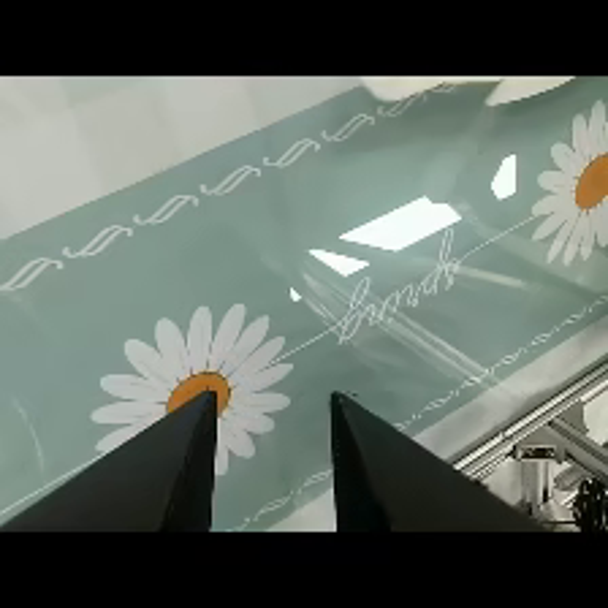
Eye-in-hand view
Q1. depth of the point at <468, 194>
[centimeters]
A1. 39.9 centimeters

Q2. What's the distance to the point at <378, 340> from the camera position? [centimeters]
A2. 41.4 centimeters

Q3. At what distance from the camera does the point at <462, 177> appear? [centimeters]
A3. 39.1 centimeters

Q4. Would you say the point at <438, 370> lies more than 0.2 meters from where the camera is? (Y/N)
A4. Y

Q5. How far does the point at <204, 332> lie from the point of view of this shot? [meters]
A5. 0.345 meters

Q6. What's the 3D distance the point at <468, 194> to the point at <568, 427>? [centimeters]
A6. 23.6 centimeters

